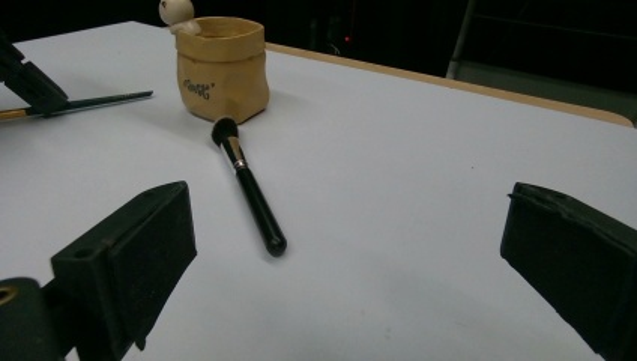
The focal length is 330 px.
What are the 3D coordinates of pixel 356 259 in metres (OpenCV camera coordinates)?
(0.021, 0.043, 0.178)

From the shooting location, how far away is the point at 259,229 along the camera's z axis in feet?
0.61

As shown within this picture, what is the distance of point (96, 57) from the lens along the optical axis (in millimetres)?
445

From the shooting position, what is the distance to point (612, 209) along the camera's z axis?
213mm

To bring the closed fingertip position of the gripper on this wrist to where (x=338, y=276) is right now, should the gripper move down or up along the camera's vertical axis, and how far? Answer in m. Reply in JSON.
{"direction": "down", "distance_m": 0.043}

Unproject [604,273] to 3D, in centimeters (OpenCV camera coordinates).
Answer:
(5.6, 1.8, 6.3)

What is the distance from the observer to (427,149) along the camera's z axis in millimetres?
272

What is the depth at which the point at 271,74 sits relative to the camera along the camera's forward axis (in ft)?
1.35

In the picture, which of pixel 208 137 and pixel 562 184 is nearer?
pixel 562 184

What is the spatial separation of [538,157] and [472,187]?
0.08 metres

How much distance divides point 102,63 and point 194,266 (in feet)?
1.29

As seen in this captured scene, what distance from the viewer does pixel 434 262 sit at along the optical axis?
0.18m

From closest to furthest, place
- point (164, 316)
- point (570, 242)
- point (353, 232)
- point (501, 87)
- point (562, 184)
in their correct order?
point (570, 242) < point (164, 316) < point (353, 232) < point (562, 184) < point (501, 87)

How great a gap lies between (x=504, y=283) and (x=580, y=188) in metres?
0.12

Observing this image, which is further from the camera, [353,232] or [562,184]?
[562,184]

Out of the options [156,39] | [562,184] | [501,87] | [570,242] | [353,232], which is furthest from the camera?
[501,87]

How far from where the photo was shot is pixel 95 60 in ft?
1.44

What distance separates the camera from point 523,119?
324mm

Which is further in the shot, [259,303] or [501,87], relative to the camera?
[501,87]

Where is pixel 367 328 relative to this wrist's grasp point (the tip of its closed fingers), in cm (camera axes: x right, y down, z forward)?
(1.3, 6.0, 3.4)

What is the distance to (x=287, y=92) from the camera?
366 mm

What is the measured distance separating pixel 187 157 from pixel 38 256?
112 millimetres

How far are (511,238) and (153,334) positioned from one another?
5.71 inches

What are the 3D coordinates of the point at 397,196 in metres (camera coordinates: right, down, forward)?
(0.054, 0.011, 0.222)

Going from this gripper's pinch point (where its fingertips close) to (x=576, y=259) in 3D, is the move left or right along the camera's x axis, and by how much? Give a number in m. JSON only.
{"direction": "right", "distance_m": 0.046}

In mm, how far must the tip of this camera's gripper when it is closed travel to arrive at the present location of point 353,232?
86
